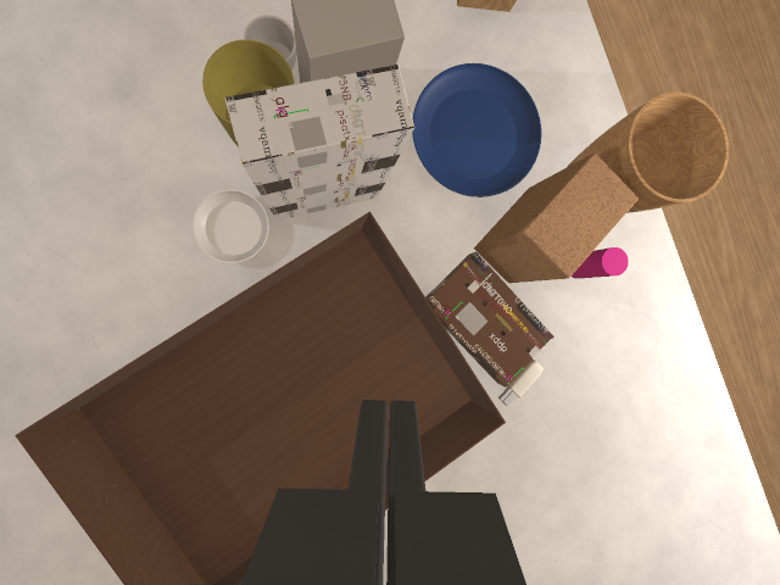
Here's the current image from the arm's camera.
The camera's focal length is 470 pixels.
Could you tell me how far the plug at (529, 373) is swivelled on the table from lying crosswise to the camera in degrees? Roughly 46 deg
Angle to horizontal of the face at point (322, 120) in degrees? Roughly 0 deg
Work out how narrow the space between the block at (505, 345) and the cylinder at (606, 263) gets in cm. Roughly 6.6 centimeters
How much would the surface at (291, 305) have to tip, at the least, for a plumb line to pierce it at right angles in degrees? Roughly 0 deg
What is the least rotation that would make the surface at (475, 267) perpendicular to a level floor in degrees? Roughly 90 deg
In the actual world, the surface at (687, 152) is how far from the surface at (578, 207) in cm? Roughly 14.4 centimeters
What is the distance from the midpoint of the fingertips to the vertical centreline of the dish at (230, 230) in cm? Roughly 14.8 centimeters
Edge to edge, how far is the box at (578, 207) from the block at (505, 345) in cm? Roughly 0.7 centimeters
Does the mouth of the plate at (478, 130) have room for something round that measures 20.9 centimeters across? No
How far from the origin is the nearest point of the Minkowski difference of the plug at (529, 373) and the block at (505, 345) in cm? Roughly 0.5 centimeters
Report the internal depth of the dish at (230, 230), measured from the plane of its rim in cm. Roughly 1.2 centimeters
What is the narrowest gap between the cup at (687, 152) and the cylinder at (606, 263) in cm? Roughly 3.5 centimeters
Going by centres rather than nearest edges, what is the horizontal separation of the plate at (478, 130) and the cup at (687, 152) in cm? Roughly 14.1 centimeters
